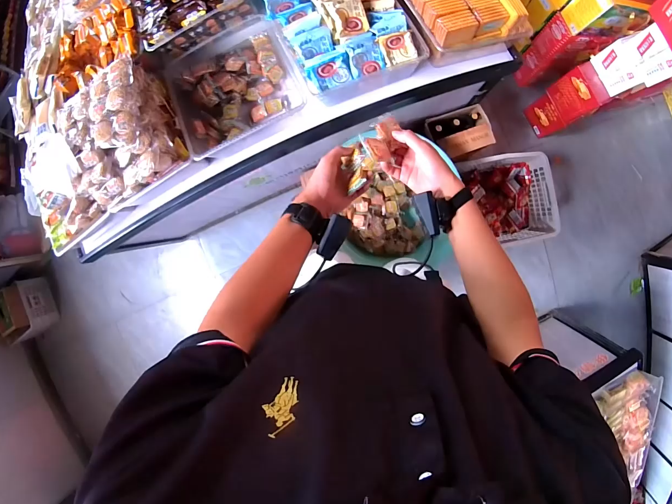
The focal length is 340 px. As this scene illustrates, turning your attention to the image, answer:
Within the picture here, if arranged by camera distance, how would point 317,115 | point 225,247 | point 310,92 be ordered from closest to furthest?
point 310,92, point 317,115, point 225,247

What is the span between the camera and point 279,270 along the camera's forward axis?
17.14 inches

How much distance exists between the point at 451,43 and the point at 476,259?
52.5 cm

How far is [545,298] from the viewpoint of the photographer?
1464mm

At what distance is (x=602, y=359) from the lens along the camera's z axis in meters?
0.945

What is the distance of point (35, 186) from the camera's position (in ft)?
2.480

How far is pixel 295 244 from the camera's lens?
1.525 feet

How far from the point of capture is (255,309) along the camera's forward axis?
0.398 metres

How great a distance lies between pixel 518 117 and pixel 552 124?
29.0 cm

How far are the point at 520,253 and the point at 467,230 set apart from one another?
123.8cm

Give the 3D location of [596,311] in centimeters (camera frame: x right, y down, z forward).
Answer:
(138.5, 30.1, 136.2)

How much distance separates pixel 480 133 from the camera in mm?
1129

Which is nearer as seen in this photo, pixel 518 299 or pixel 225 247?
pixel 518 299

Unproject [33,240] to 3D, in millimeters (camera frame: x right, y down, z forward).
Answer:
(-2241, -95, 1755)

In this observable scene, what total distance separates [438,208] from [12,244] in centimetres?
256.0

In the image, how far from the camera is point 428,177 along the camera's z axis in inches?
20.23

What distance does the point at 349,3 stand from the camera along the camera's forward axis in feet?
2.018

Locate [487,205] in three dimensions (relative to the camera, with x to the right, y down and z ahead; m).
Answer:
(0.667, -0.204, 1.359)

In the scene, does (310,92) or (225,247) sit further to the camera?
(225,247)

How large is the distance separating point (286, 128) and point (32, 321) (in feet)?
8.243

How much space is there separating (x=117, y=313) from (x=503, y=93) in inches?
101.13

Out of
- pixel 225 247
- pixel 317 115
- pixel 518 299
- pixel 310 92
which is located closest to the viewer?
pixel 518 299
